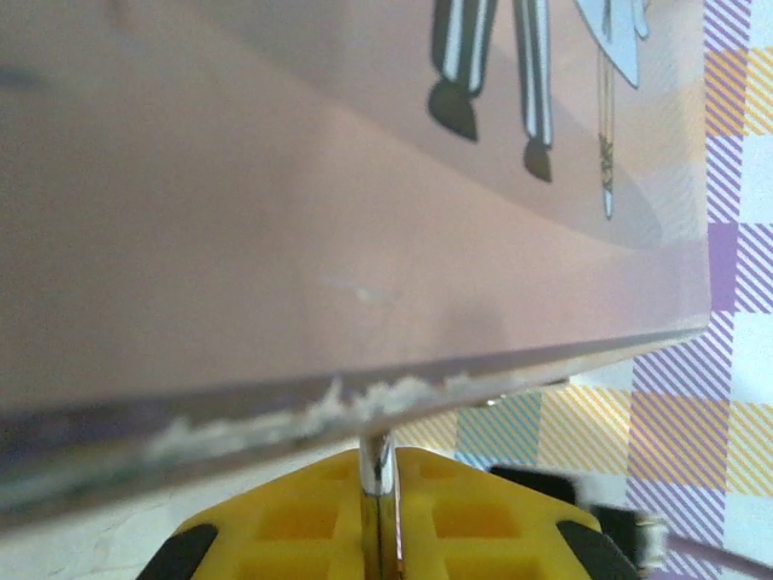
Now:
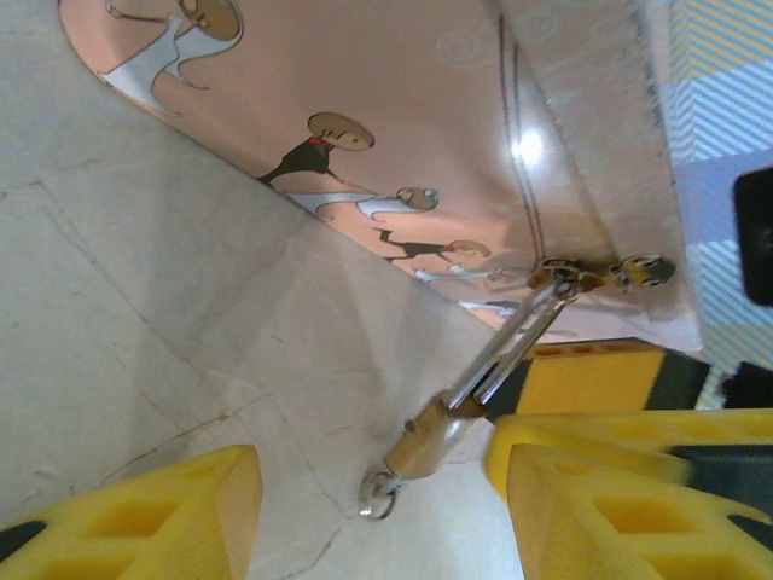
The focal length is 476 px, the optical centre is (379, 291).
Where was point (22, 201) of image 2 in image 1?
out of view
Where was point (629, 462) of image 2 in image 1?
moved
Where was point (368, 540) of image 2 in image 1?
out of view
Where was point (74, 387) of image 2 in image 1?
out of view
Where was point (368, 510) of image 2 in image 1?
out of view
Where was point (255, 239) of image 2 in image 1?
out of view
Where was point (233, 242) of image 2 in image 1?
out of view
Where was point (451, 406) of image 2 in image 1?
moved
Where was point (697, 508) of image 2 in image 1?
on the gripper
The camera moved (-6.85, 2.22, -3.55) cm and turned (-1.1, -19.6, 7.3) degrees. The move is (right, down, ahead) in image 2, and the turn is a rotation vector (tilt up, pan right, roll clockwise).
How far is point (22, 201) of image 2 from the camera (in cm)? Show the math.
In image 1: out of view, so can't triangulate
Estimated depth ≈ 7.6 cm
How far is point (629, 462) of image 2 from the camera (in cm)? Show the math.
In image 1: it moved, so can't triangulate
Estimated depth ≈ 8.5 cm
